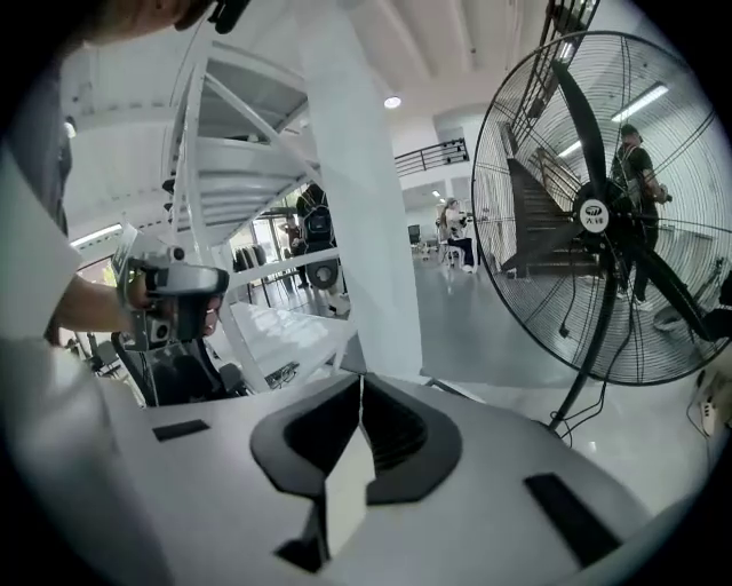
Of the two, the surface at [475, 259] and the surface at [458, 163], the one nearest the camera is the surface at [475, 259].
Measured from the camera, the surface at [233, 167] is 492 mm away.
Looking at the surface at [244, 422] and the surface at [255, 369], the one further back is the surface at [255, 369].
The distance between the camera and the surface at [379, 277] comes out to 629 mm.
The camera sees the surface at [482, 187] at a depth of 439 mm.
